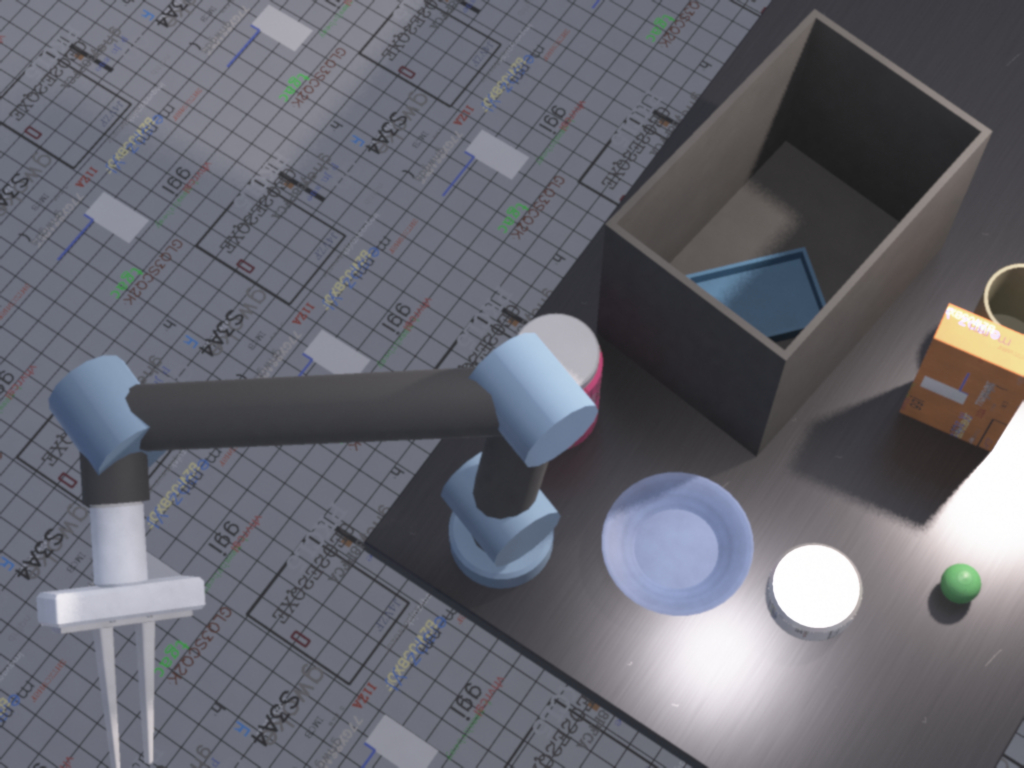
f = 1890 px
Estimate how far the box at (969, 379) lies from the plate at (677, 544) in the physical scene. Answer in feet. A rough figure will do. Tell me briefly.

That's roughly 1 foot.

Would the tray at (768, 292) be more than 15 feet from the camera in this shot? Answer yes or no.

no

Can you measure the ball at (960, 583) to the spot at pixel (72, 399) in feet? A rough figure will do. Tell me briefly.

roughly 3 feet

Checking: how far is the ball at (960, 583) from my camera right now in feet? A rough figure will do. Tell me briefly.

Around 6 feet.

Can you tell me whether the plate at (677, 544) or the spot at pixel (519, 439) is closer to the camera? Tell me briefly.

The spot at pixel (519, 439) is nearer the lens.

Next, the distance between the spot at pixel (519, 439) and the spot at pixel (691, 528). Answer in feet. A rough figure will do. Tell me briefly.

Looks like 1 foot.

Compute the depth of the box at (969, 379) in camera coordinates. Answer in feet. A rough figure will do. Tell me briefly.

6 feet from the camera.

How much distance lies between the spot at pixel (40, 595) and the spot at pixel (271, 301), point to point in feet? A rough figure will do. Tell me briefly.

Around 4 feet.

